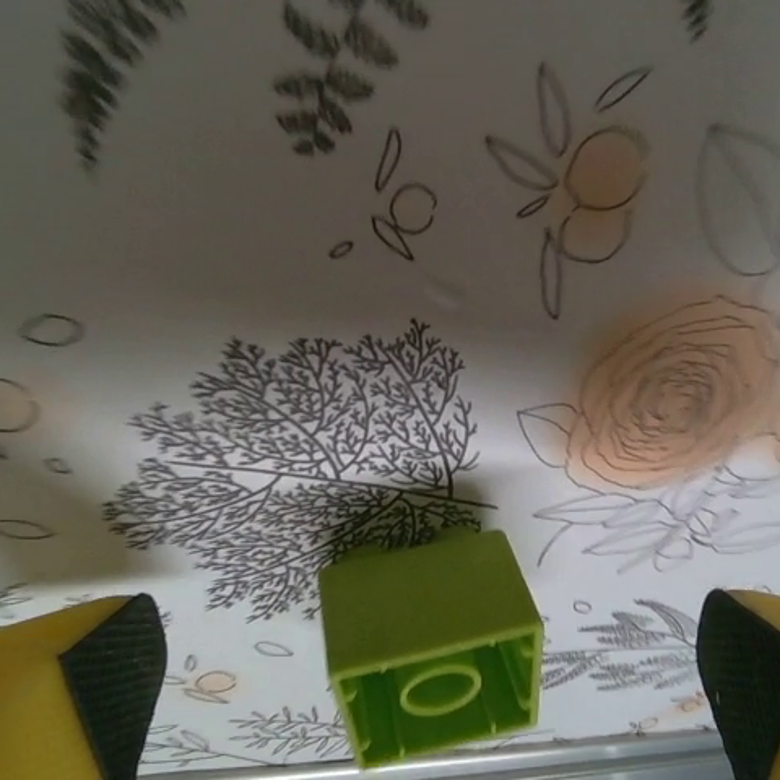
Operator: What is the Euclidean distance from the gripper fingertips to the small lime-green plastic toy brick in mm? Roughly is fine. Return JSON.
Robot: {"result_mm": 3}
